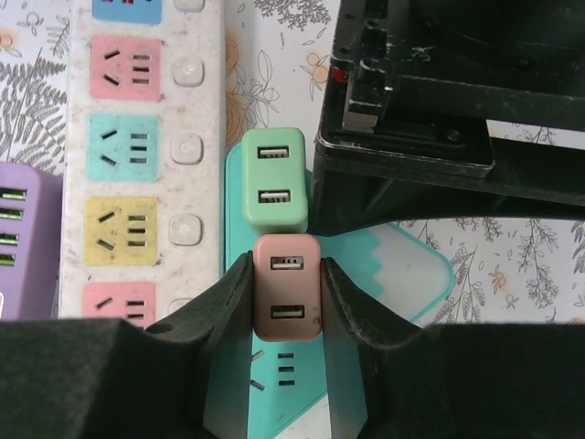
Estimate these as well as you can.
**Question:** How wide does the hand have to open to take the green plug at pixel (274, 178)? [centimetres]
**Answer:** 2.5

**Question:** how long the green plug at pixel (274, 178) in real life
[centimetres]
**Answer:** 4.1

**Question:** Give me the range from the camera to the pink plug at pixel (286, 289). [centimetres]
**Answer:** 13.3

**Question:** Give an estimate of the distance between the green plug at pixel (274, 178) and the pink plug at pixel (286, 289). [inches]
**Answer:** 1.6

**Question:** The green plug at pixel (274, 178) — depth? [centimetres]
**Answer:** 13.7

